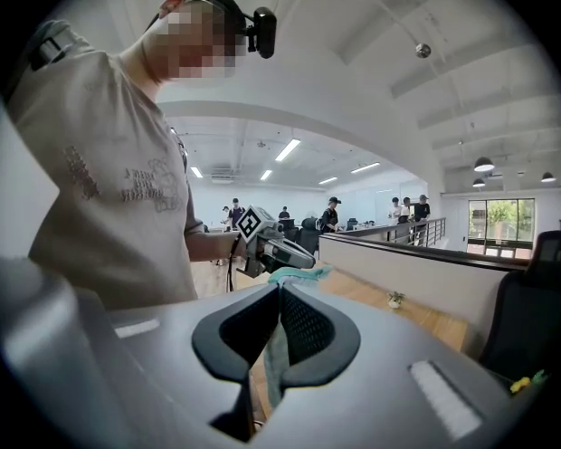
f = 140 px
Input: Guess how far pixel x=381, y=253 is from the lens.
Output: It's 72 cm away.
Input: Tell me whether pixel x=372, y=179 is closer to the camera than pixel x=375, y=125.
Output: No
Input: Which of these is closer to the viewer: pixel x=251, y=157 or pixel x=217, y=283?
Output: Closer: pixel x=217, y=283
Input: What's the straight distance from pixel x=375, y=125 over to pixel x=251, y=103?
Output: Somewhere around 187 cm.
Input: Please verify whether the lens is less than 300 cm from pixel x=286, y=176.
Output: No
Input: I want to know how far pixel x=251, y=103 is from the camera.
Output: Roughly 94 cm from the viewpoint.
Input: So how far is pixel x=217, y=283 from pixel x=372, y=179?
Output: It's about 647 cm.
